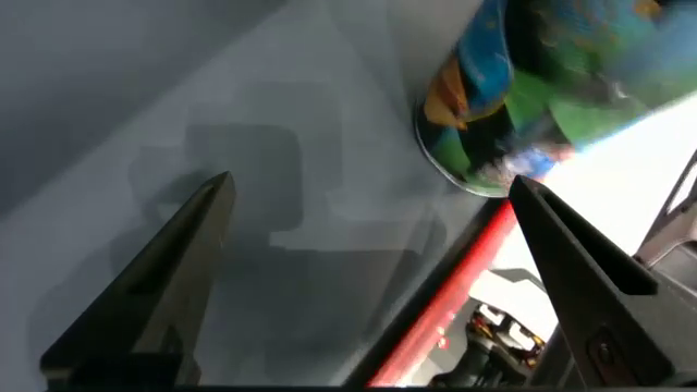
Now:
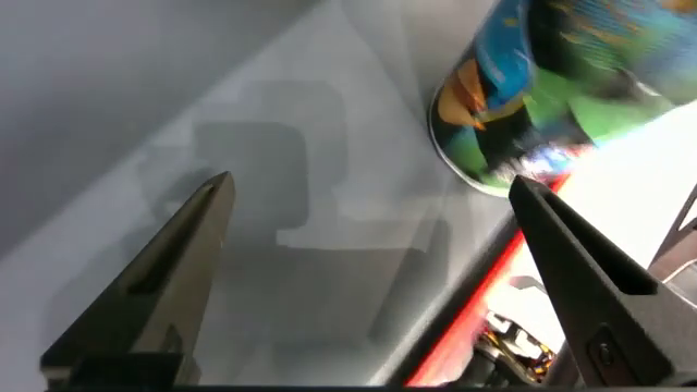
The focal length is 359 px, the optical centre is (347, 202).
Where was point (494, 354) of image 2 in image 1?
[488, 346]
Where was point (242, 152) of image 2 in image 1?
[234, 155]
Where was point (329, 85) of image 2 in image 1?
[319, 87]
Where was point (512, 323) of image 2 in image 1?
[506, 316]
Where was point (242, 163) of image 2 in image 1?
[235, 166]
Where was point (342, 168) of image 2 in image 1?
[333, 168]
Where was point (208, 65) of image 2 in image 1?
[199, 69]
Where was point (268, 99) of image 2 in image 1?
[259, 102]
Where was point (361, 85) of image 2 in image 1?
[350, 86]
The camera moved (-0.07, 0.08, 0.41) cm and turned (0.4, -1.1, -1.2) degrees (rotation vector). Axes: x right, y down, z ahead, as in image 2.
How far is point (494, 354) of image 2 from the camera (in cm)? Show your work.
In image 1: (488, 346)
Lens distortion: small
Without the rotation = (488, 346) rotated by (-0.4, 1.1, 1.2) degrees = (493, 353)
Shift in x = 493 − 494 = -1 px, too small to triangulate
Depth ≈ 88.4 cm
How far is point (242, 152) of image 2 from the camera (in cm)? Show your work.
In image 1: (234, 155)
Lens distortion: small
Without the rotation = (234, 155) rotated by (-0.4, 1.1, 1.2) degrees = (243, 156)
Shift in y = 156 − 152 = 4 px, too small to triangulate
Depth ≈ 15.9 cm
